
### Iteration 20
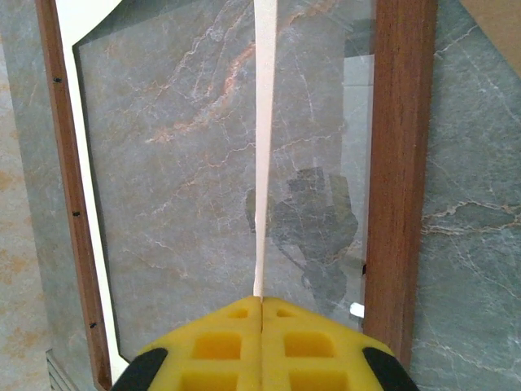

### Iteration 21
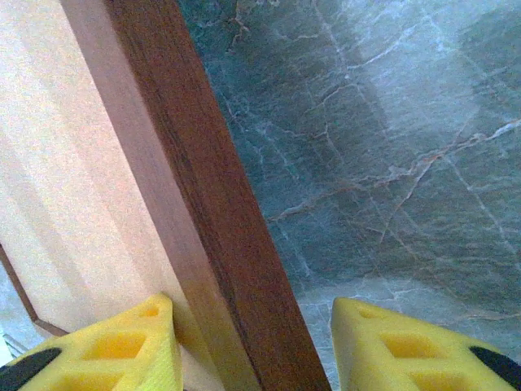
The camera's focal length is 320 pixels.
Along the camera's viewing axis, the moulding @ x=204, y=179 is 7 centimeters out.
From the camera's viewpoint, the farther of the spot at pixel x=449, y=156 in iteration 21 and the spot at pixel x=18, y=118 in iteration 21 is the spot at pixel x=18, y=118 in iteration 21.
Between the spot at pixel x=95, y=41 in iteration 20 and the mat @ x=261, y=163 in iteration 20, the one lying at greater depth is the spot at pixel x=95, y=41 in iteration 20.
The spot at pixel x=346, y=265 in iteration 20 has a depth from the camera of 14 centimeters.
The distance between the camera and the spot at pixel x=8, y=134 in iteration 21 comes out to 15 centimeters.
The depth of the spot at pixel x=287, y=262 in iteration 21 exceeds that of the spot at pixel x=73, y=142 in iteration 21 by 2 centimeters.
